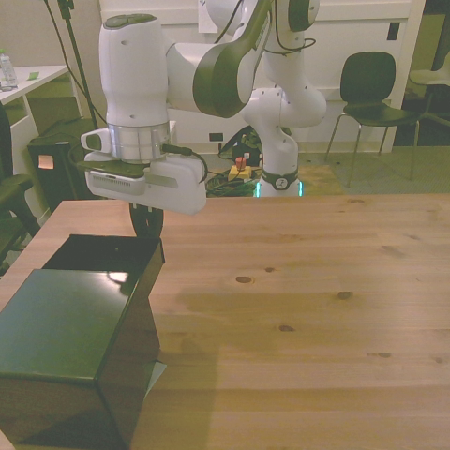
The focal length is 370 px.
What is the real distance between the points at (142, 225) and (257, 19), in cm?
35.8
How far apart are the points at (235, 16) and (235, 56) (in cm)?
17.5
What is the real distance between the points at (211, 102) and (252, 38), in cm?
12.1
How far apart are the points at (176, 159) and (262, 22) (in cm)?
25.6
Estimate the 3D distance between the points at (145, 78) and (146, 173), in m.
0.132
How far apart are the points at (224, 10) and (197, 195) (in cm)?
34.0
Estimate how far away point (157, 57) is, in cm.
46.0
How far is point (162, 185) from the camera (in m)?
0.524
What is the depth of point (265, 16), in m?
0.574
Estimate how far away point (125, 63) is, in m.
0.445
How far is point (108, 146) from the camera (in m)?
0.508
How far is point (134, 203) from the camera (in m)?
0.570
